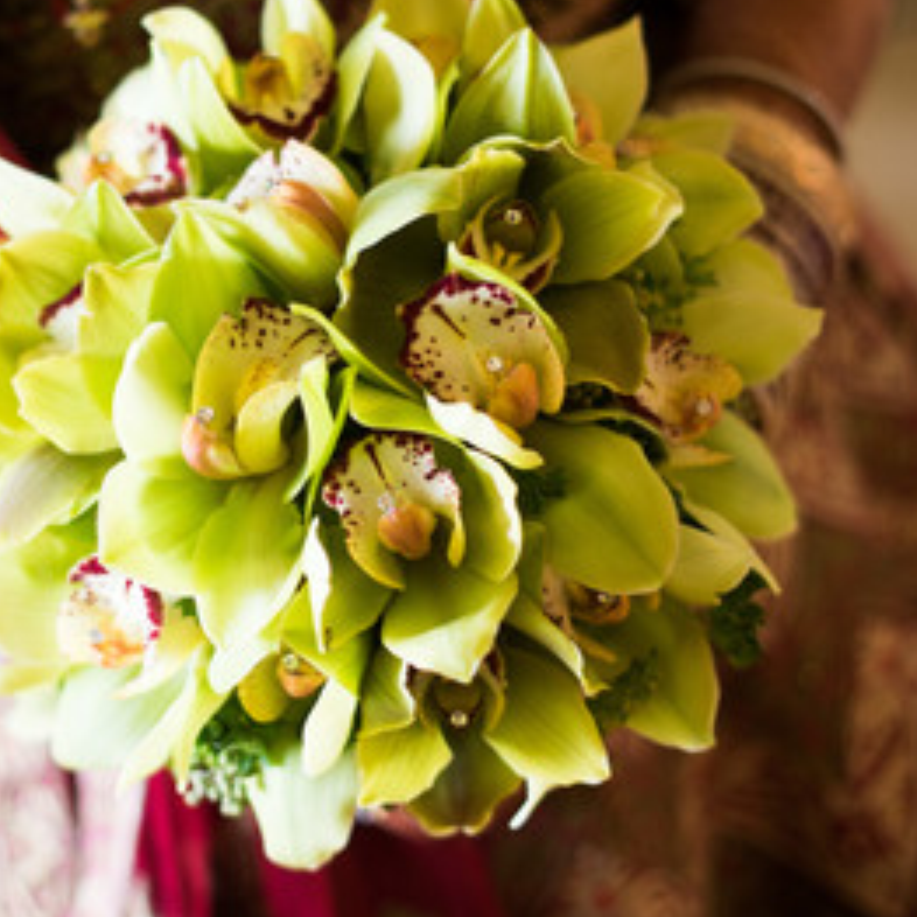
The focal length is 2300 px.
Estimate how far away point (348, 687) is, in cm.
55.0
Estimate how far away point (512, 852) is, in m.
0.72
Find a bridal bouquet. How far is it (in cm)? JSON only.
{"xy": [355, 414], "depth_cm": 54.2}
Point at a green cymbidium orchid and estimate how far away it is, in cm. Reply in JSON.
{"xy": [218, 463], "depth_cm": 54.7}
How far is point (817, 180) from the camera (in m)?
0.69
